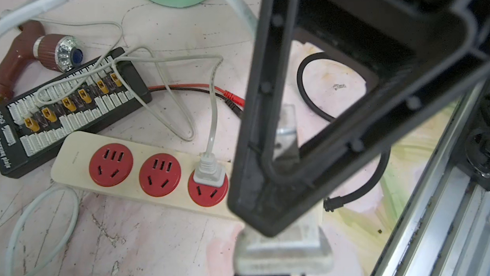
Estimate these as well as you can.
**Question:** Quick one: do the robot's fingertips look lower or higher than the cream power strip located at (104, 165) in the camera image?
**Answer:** Lower

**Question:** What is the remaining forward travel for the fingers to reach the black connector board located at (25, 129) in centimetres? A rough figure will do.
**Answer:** 16 centimeters

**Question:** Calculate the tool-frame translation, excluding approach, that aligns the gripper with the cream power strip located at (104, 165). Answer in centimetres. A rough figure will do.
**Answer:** Left: 14 centimeters, then down: 7 centimeters

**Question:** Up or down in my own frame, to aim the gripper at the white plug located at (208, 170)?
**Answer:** Down

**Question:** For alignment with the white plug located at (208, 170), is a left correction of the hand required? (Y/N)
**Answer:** Y

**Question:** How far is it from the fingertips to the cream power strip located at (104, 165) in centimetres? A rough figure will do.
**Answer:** 20 centimeters

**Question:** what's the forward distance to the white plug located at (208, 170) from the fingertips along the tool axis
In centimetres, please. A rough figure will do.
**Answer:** 12 centimeters

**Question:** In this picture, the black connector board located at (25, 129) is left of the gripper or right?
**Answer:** Left

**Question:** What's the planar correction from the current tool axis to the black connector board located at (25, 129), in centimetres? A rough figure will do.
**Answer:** Left: 23 centimeters, then down: 5 centimeters

